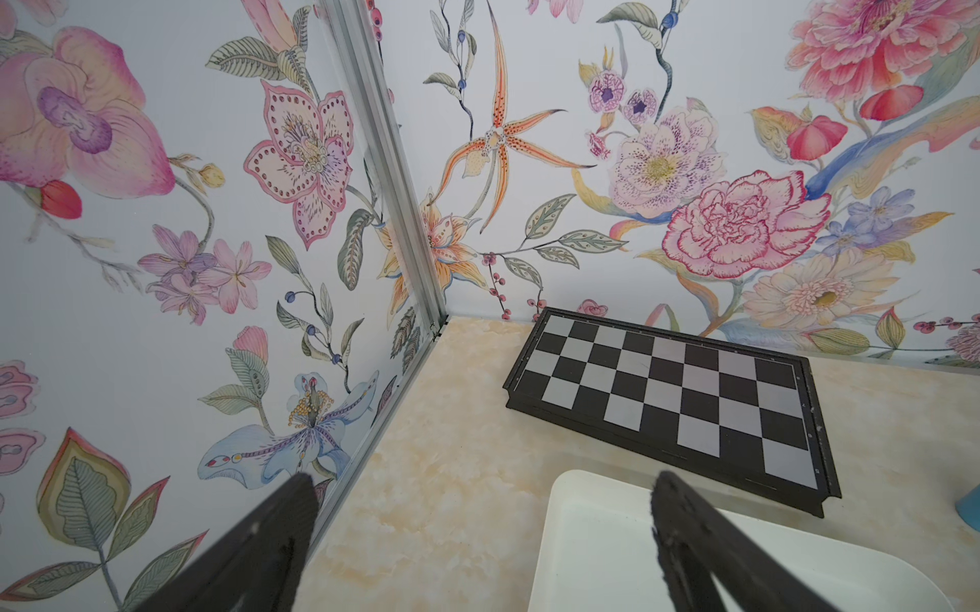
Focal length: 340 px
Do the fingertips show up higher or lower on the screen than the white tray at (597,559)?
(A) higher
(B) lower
A

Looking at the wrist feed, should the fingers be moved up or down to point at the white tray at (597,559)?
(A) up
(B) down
B

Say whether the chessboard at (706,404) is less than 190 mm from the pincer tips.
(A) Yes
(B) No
B

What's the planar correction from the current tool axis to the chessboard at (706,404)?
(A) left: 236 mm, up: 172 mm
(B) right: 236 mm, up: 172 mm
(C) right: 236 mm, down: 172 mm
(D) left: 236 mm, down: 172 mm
C

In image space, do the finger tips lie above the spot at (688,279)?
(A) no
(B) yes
A

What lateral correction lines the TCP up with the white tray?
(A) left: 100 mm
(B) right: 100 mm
B

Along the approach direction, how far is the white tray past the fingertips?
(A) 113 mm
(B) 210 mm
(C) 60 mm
A

